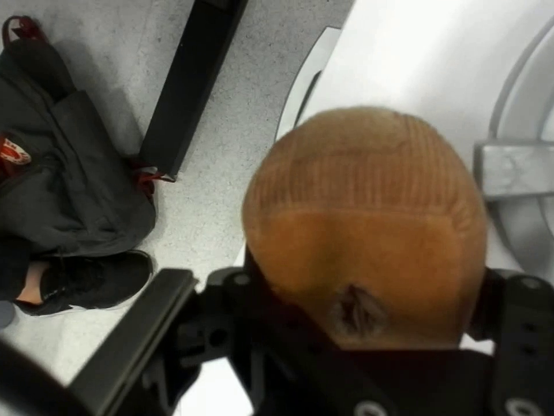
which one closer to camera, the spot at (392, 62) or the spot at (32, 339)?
Going with the spot at (392, 62).
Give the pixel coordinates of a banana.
I don't see the banana anywhere in the frame.
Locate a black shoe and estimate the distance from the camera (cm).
(97, 281), 69.2 cm
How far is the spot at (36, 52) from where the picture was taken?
Roughly 65.8 cm from the viewpoint.
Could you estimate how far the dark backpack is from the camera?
Estimated at 62.0 cm.
